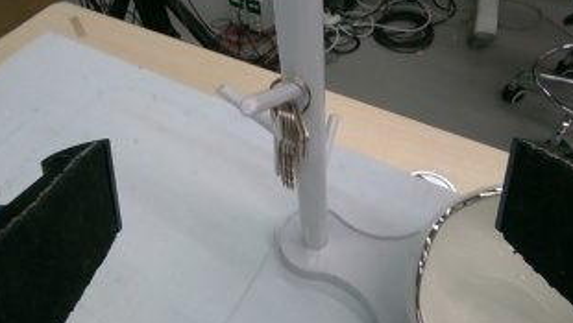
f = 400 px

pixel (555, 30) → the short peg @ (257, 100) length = 1657mm
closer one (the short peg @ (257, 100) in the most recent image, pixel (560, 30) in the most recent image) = the short peg @ (257, 100) in the most recent image
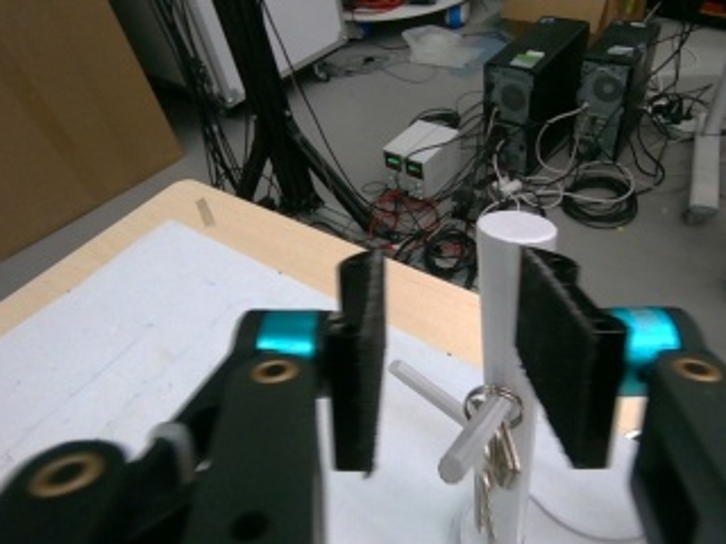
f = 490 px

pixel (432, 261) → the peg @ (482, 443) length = 1238mm
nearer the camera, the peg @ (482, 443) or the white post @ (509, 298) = the white post
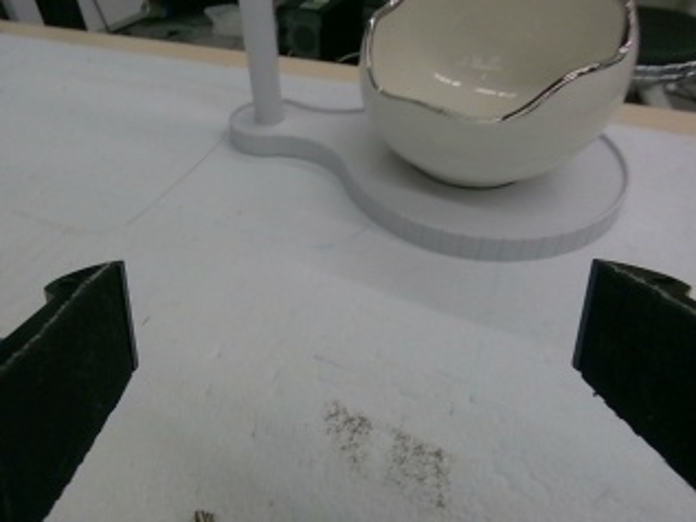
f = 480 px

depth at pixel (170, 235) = 265mm
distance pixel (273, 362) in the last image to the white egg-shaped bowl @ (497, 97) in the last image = 216mm
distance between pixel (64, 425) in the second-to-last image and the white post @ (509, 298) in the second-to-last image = 439mm
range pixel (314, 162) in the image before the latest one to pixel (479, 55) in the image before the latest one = 1255mm
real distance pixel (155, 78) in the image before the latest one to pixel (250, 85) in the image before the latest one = 1271mm
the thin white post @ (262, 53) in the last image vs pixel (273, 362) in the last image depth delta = 95mm
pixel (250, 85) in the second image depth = 1361mm
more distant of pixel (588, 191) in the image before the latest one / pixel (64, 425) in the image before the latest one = pixel (588, 191) in the image before the latest one
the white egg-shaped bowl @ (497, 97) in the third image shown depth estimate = 305mm
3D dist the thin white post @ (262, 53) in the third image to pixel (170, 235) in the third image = 132mm
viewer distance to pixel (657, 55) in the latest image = 942mm
